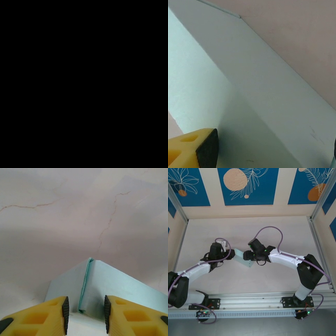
how far do I still have to push forward to be even with the box near <240, 88>
Answer in a sentence.
The approach-axis offset between the TCP and the box near <240, 88> is 0.012 metres.
Shift the hand to face the box near <240, 88>: how much over and up or down? Answer in a sentence.
The planar move that aligns the end effector with the box near <240, 88> is 0.018 metres to the left and 0.020 metres up.
